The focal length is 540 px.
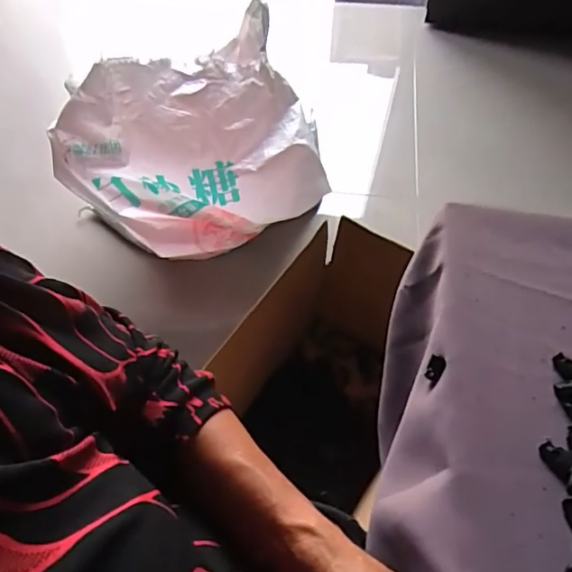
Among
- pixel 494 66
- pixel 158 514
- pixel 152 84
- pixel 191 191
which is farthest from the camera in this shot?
pixel 494 66

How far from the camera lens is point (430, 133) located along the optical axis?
166.4 cm

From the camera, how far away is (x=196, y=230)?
0.939 m

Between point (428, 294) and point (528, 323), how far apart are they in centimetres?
8.9

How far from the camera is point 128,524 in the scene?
8.63 inches

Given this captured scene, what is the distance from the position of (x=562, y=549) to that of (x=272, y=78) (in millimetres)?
759

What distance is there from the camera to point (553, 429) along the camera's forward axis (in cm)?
39.6

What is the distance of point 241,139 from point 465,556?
67.6 centimetres

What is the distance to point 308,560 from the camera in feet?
0.951

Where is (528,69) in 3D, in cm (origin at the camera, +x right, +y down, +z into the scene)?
(63.0, -57.3, 146.9)

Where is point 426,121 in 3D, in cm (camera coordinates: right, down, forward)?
(41.7, -50.0, 166.1)

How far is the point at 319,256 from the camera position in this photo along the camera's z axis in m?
0.867

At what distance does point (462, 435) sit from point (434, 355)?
0.064m

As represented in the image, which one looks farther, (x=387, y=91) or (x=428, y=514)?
(x=387, y=91)

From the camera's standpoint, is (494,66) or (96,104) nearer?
(96,104)

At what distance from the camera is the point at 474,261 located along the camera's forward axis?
1.526 ft

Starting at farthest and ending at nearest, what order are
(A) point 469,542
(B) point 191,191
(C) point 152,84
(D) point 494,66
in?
(D) point 494,66 → (B) point 191,191 → (C) point 152,84 → (A) point 469,542

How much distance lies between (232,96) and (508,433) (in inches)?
25.84

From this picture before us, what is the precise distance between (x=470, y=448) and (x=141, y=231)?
2.286 ft

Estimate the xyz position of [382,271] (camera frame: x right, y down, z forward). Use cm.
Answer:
(14.6, -2.5, 85.3)

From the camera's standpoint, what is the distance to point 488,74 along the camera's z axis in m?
1.539

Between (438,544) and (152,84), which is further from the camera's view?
(152,84)

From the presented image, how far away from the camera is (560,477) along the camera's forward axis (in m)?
0.378
